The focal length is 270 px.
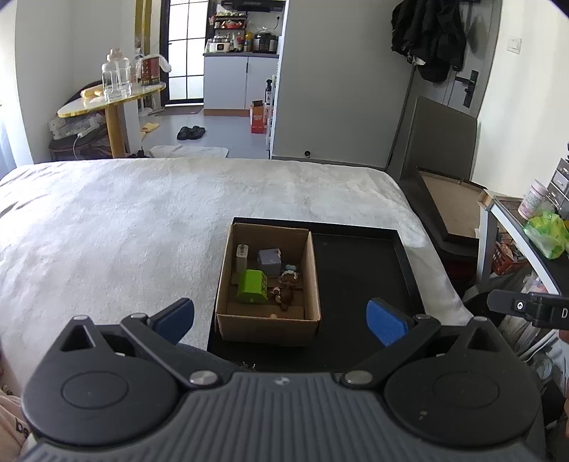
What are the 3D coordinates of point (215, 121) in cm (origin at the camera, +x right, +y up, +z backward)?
(-64.3, 113.2, -237.6)

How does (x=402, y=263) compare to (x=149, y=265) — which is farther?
(x=402, y=263)

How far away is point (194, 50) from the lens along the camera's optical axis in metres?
2.345

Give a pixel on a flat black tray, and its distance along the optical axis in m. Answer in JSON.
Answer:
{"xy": [359, 259], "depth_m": 0.547}

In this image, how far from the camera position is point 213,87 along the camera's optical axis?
2341mm

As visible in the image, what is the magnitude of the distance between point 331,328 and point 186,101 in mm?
3206

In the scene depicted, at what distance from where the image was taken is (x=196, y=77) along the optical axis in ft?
8.432

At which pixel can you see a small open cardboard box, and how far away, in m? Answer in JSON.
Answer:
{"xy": [313, 284], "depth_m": 0.392}

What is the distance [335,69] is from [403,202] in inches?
43.21

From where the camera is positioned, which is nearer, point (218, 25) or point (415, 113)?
point (415, 113)

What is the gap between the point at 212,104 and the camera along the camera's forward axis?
2.461 meters

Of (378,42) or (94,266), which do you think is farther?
(378,42)

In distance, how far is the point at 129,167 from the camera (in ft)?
2.588

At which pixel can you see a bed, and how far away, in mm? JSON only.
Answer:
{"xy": [142, 220], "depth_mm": 584}

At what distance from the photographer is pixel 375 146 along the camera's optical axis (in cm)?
170.4

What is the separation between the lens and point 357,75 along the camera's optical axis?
137.4 cm

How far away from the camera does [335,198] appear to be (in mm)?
736

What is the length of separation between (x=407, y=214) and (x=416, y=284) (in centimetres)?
29.3

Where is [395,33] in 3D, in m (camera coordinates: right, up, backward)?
(0.600, 1.063, -0.979)

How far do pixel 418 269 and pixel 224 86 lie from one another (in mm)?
2561
